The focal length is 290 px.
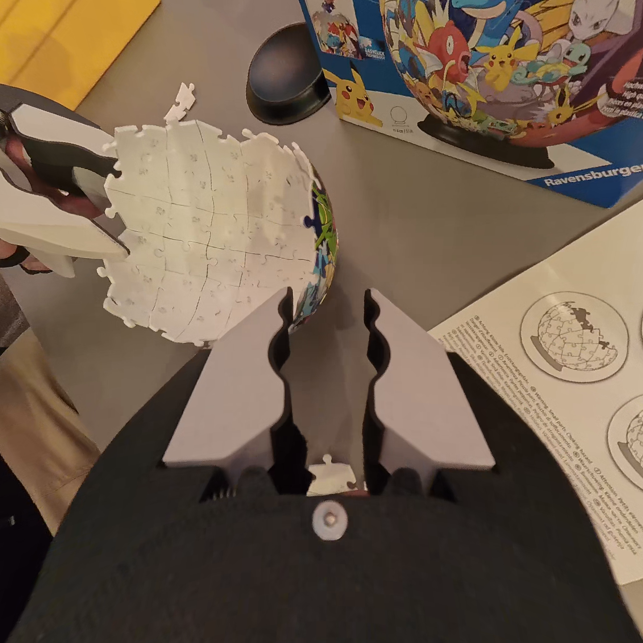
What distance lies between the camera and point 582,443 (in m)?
0.150

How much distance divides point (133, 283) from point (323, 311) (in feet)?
0.397

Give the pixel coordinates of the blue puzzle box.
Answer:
[508,66]

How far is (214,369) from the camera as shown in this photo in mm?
86

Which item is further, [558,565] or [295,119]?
[295,119]

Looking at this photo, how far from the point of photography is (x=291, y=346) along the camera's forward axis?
0.702 ft

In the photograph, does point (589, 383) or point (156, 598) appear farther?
point (589, 383)

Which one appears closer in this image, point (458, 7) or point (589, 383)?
point (458, 7)

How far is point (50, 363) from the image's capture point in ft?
0.962

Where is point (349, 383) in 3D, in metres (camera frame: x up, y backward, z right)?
(-0.042, -0.196, 0.019)

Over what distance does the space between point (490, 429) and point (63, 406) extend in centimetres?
39.6

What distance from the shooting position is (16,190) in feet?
0.503

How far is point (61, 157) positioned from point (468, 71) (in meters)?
0.236

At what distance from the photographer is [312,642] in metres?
0.038

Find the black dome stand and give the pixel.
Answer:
(286, 77)

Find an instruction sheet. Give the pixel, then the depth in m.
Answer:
[564,386], 0.156 m

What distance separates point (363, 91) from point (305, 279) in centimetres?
12.9

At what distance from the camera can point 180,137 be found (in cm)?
15.8

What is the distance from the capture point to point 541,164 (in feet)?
0.527

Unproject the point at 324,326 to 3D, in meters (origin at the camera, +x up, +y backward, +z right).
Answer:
(-0.003, -0.208, 0.002)
